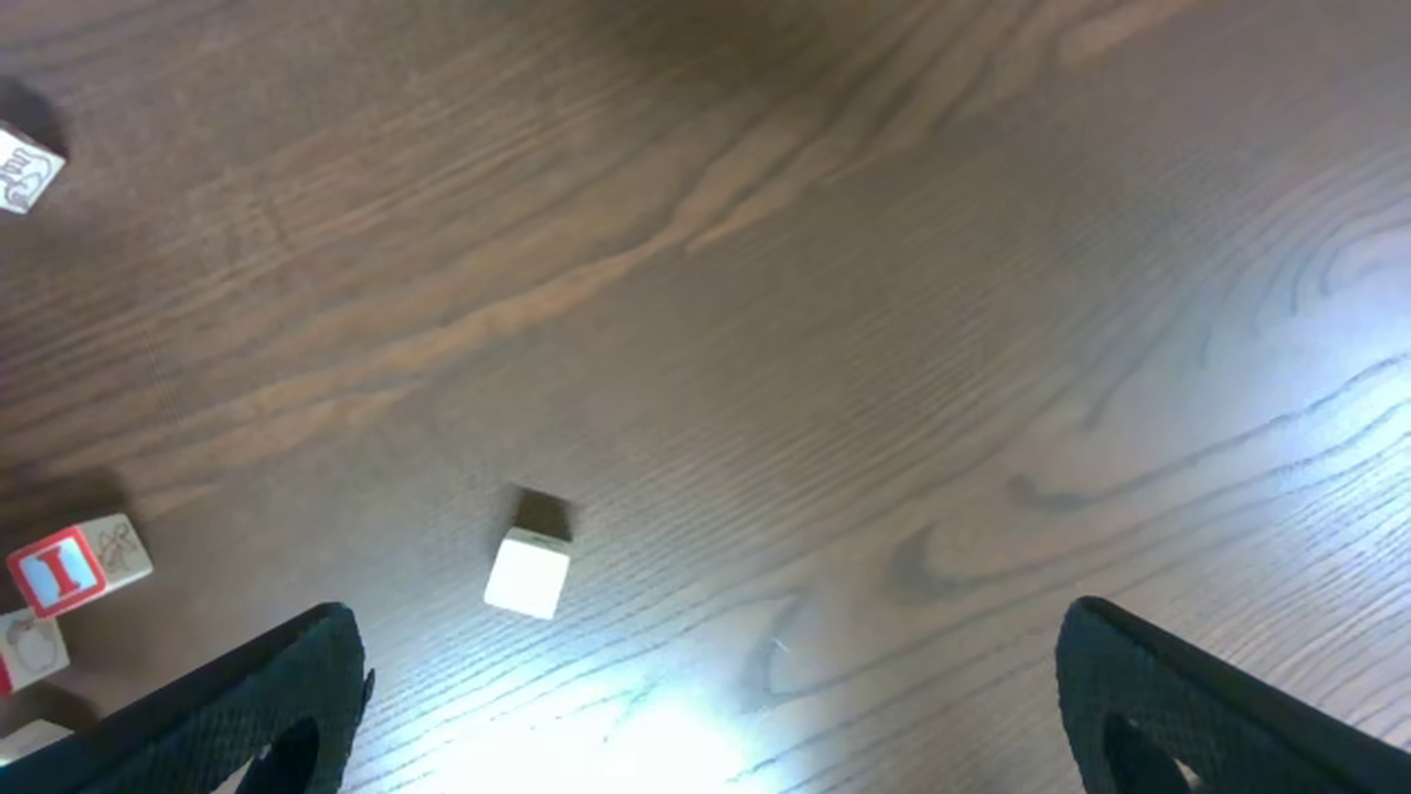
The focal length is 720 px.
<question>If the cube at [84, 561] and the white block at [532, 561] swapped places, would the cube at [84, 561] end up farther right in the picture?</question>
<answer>yes</answer>
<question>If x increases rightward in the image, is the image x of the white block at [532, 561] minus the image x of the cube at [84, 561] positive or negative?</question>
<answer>positive</answer>
